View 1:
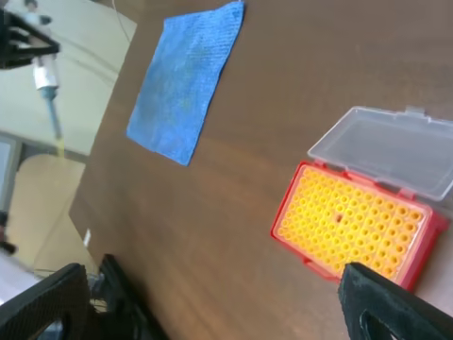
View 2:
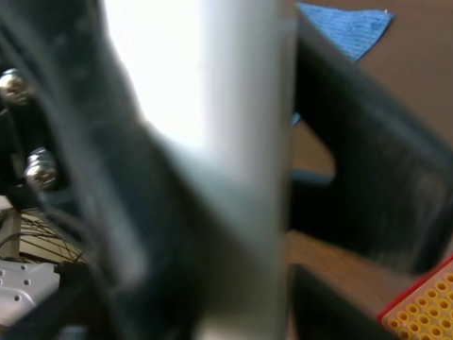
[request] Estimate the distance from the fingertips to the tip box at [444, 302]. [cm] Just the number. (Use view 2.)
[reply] 23.6
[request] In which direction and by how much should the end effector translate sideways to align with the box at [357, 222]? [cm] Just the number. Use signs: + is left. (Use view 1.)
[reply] -11.7
